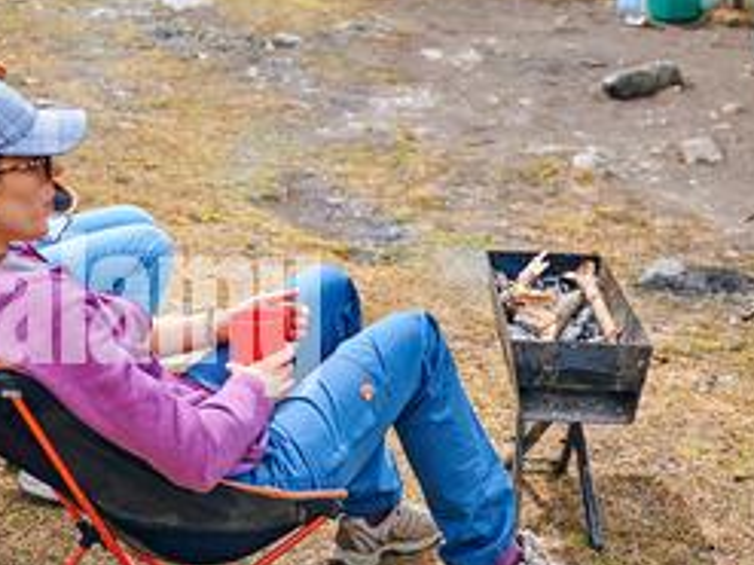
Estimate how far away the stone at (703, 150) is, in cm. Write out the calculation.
Edge pixels: (679, 150), (721, 150)
Physical size ≈ 21.1 cm
Size in the image = 721 − 679 = 42 px
Focal length ≈ 1570 px
Distance = focal length × physical size ÷ size in the image = 1570 × 21.1 ÷ 42 = 788.7 cm
